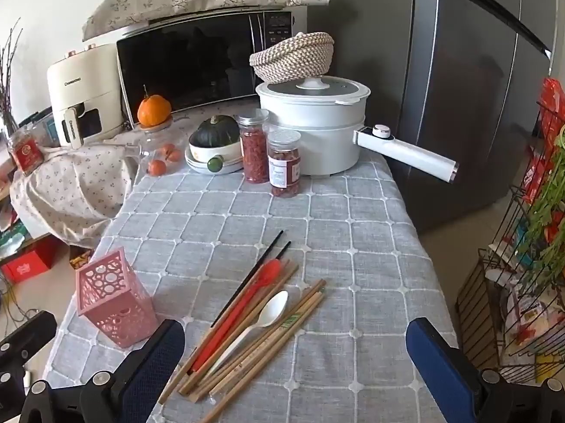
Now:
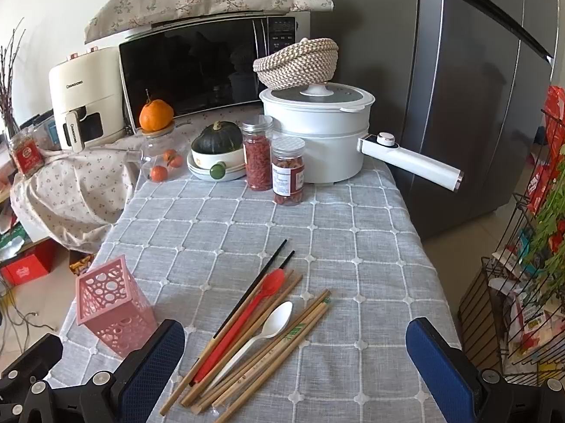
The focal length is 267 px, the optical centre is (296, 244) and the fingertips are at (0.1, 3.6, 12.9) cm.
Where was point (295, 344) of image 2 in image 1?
[291, 333]
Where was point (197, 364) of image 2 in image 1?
[195, 353]
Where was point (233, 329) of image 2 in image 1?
[230, 318]
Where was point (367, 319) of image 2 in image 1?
[362, 309]
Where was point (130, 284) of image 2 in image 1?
[129, 276]
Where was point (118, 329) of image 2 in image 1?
[118, 319]
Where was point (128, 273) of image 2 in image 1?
[127, 265]
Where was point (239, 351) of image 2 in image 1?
[236, 340]
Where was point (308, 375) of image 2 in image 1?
[303, 364]
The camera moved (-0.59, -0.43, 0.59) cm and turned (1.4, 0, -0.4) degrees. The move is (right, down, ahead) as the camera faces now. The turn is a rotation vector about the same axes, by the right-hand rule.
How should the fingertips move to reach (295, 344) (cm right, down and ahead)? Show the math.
Same point in image 1: (291, 333)
Lens distortion: small
Corrected for the turn = (291, 333) rotated by (-1.4, 0, 0.4) degrees = (290, 340)
Shift in x = 290 - 295 = -5 px, too small to triangulate
Depth ≈ 30.0 cm
Right of the camera ≈ -0.1 cm
Down from the camera ≈ 11.8 cm
Offset = (right, down, depth) - fingertips = (-0.1, 11.8, 30.0) - (0.1, 3.6, 12.9) = (-0.2, 8.2, 17.1) cm
Between the fingers? no
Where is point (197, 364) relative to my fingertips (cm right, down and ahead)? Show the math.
Same point in image 1: (195, 353)
Lens distortion: too large to triangulate
Depth ≈ 26.9 cm
Right of the camera ≈ -11.3 cm
Down from the camera ≈ 13.7 cm
Offset = (right, down, depth) - fingertips = (-11.3, 13.7, 26.9) - (0.1, 3.6, 12.9) = (-11.4, 10.1, 14.0) cm
Between the fingers? no
